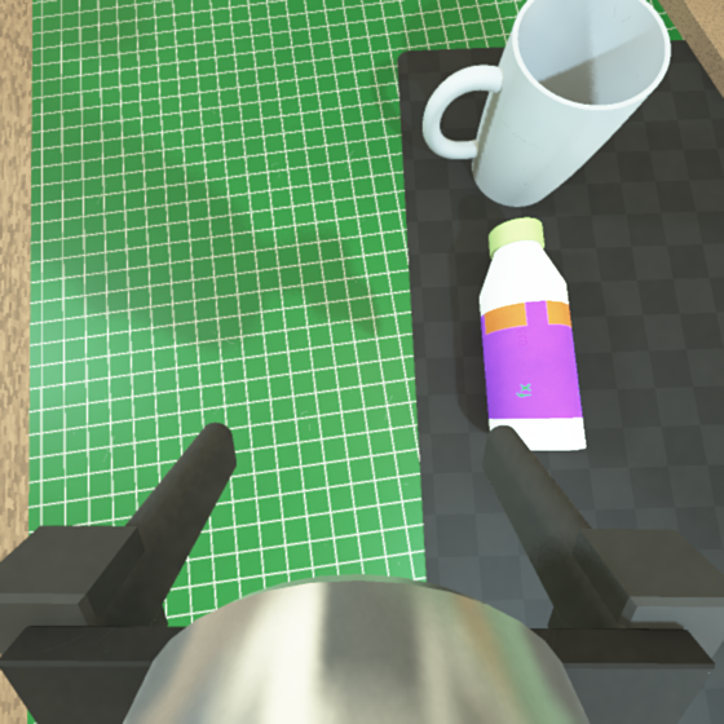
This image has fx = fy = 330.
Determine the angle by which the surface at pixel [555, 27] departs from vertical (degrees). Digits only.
1
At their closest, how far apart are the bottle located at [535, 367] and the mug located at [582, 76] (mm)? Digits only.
28
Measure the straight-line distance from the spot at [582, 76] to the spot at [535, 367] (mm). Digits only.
181
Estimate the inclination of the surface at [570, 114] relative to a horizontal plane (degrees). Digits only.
90
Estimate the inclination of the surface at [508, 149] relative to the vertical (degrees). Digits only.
3
